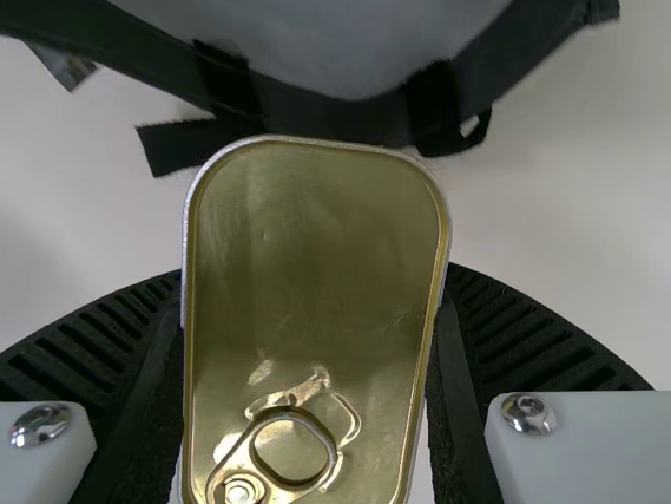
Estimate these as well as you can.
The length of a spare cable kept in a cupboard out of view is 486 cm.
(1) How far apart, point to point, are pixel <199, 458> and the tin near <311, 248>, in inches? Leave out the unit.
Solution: 2.1
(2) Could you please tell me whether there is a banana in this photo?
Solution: No, there isn't.
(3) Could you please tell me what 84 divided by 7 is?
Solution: It is 12.
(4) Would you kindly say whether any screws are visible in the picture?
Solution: Yes, there are shiny metal screws in the white parts near the bottom corners.
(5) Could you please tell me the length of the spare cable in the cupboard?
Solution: 486 cm
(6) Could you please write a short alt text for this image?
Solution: A gold-coloured rectangular tin with a ring pull, seen between black gripper fingers above a pale surface.
